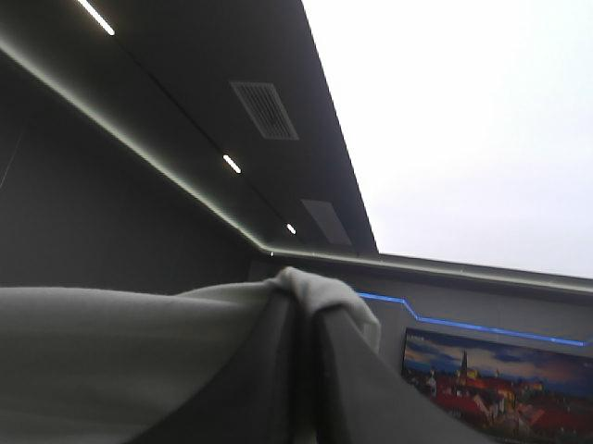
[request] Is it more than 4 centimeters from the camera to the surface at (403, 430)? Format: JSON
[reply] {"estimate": true}
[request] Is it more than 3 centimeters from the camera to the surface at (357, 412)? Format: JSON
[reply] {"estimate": true}
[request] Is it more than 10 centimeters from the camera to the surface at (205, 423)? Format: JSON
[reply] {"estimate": false}
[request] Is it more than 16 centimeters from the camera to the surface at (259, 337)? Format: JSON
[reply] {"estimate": false}
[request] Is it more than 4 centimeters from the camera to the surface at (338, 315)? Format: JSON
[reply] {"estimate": true}
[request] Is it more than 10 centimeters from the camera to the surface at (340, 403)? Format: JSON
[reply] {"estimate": false}
